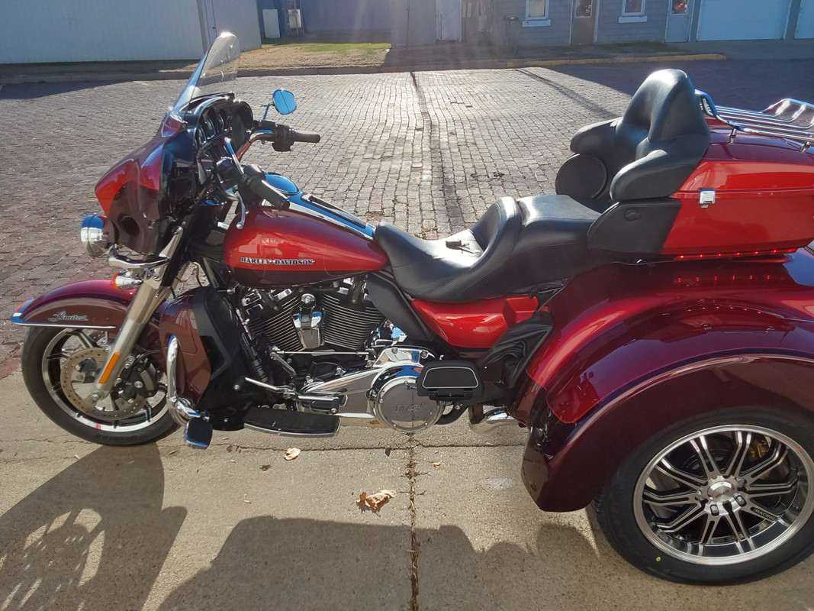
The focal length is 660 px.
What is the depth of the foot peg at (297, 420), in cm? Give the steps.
Edges: (243, 417), (338, 429)
Actual span ≈ 29.1 cm
Apparent span = √((338 − 243)² + (429 − 417)²) = 96 px
Depth = focal length × actual span / apparent span = 660 × 29.1 / 96 = 200.1 cm
